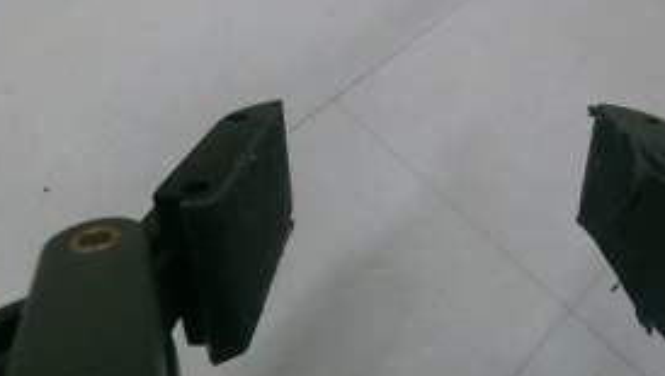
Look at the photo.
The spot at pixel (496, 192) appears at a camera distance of 14.7 cm.
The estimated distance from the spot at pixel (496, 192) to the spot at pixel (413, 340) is 4.9 cm.
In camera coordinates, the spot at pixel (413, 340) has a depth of 13.0 cm.
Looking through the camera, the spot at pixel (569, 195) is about 14.5 cm away.
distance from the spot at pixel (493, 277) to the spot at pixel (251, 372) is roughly 6.6 cm
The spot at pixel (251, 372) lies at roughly 13.0 cm from the camera.
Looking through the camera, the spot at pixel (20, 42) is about 18.4 cm away.
